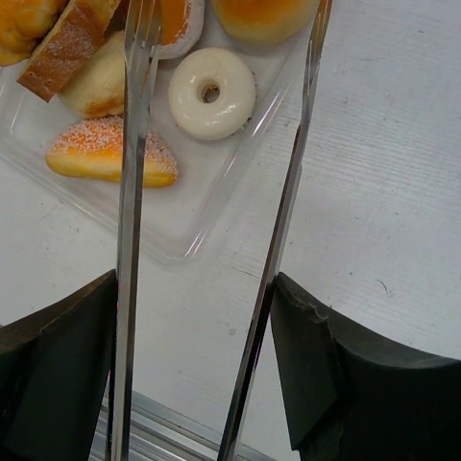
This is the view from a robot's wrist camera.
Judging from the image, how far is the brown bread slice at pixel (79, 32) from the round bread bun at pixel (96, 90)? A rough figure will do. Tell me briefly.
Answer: 2 in or so.
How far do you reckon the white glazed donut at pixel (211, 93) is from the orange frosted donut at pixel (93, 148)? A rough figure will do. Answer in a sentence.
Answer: I get 4 in.
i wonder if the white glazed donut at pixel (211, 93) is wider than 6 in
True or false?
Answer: false
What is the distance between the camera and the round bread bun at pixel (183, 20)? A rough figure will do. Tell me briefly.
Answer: Looks like 11 in.
